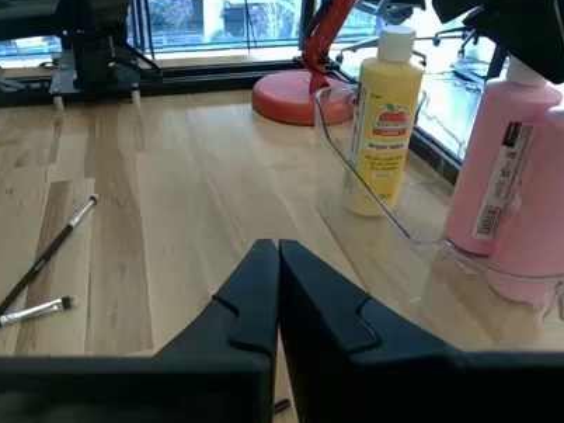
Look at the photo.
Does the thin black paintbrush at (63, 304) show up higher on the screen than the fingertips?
no
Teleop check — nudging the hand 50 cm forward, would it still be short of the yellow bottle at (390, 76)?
no
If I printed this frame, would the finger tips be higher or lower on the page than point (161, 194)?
lower
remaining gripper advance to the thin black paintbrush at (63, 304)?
roughly 17.6 cm
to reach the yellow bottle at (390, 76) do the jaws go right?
yes
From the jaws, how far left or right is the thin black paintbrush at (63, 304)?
13.6 cm to the left
